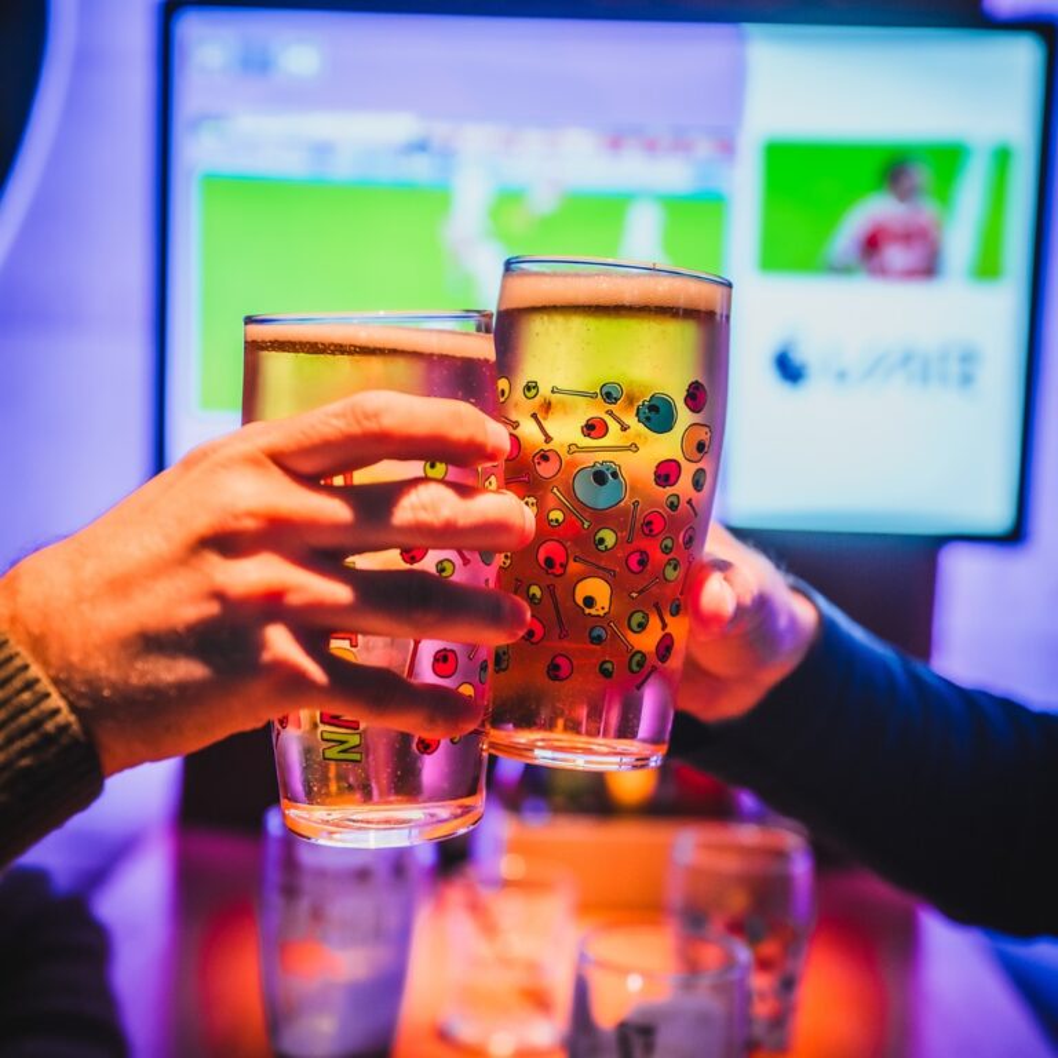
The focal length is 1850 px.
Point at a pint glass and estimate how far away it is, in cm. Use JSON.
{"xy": [338, 745], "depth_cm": 56.0}
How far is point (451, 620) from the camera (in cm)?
52.3
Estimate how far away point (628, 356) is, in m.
0.57
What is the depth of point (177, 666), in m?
0.52
